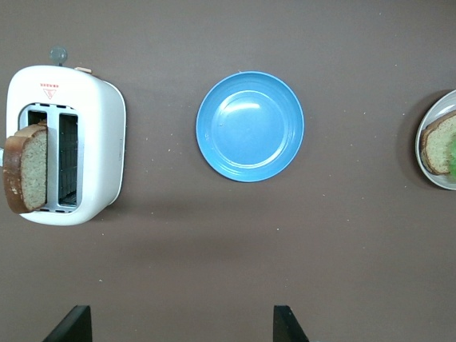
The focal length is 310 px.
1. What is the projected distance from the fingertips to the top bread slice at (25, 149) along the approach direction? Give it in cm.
~21 cm
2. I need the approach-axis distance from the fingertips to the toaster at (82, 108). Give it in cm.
~27 cm
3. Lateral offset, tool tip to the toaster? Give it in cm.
Left: 15 cm
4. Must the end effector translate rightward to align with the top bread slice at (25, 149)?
No
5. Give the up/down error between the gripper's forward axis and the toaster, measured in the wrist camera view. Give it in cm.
Up: 16 cm
